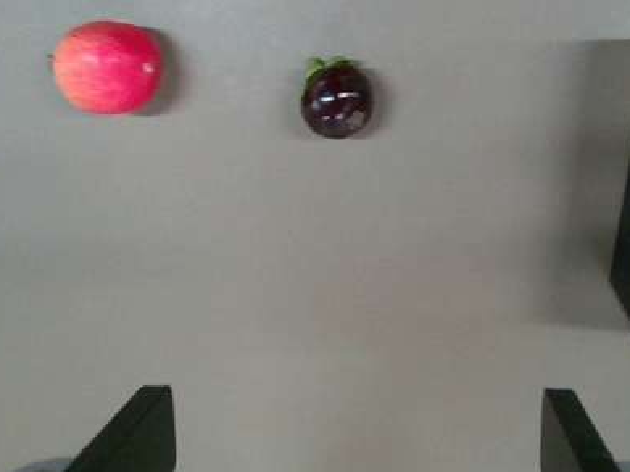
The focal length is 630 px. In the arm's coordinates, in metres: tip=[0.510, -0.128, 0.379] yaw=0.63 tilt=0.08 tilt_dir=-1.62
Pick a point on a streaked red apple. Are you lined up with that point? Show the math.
Streaked red apple: pixel (107, 66)
Where the gripper would land: (407, 189)
Offset right in the image ≈ -0.226 m
Offset up in the image ≈ 0.109 m
Image right, in the arm's axes = (cos(yaw), sin(yaw)) = (cos(0.63), sin(0.63)) = (0.808, 0.589)
Image up, in the arm's axes = (-sin(yaw), cos(yaw)) = (-0.589, 0.808)
Move = offset right × image right + offset up × image up = -0.226 × (0.808, 0.589) + 0.109 × (-0.589, 0.808) = (-0.247, -0.045) m
New position = tip + move = (0.510, -0.128) + (-0.247, -0.045) = (0.263, -0.173) m
Length of the move = √((-0.247)² + (-0.045)²) = 0.251 m
Lined up (within 0.02 m)? 0.251 ≥ 0.02, so no
